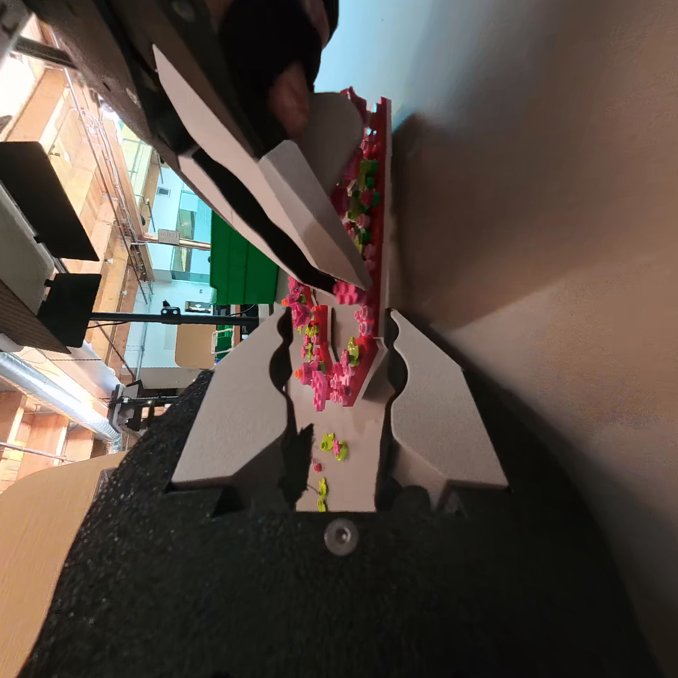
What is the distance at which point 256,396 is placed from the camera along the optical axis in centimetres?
8.3

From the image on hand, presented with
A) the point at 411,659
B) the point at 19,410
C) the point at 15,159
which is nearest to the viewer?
the point at 411,659

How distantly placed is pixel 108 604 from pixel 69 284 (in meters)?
0.74

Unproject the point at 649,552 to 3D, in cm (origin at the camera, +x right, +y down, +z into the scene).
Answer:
(6.6, 4.5, 6.0)

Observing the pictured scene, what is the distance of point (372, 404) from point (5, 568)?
52.1 cm

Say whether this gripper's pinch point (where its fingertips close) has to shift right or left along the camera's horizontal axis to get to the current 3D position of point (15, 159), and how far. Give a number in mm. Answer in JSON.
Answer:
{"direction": "left", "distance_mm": 469}

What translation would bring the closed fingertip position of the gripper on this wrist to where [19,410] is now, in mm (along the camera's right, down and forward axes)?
(-3835, 875, 3267)

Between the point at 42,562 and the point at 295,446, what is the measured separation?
366 mm

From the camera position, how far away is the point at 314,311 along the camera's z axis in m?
0.23

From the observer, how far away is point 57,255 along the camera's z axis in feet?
1.82

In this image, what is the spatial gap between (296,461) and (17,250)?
0.59 m

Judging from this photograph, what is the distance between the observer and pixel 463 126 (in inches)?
4.46

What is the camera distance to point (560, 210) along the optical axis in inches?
3.13

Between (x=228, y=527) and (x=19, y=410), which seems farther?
(x=19, y=410)

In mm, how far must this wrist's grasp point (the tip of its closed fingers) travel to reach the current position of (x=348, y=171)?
72

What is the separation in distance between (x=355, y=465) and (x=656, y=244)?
0.572 ft

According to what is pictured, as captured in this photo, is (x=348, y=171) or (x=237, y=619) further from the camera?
(x=348, y=171)

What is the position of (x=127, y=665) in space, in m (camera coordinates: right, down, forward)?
(-0.028, 0.043, 0.037)

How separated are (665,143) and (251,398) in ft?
0.37

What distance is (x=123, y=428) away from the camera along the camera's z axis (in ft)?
4.90

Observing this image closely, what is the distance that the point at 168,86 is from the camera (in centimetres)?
9.4

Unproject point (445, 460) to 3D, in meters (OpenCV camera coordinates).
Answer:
(0.025, 0.028, 0.066)

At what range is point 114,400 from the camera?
4.600 feet

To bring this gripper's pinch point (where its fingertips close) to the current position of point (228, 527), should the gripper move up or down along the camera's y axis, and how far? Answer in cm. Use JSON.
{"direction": "down", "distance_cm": 4.9}

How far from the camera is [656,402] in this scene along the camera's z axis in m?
0.06

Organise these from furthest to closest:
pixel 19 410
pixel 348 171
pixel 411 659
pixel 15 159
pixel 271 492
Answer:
1. pixel 19 410
2. pixel 15 159
3. pixel 348 171
4. pixel 271 492
5. pixel 411 659

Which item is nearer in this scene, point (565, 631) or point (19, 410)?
point (565, 631)
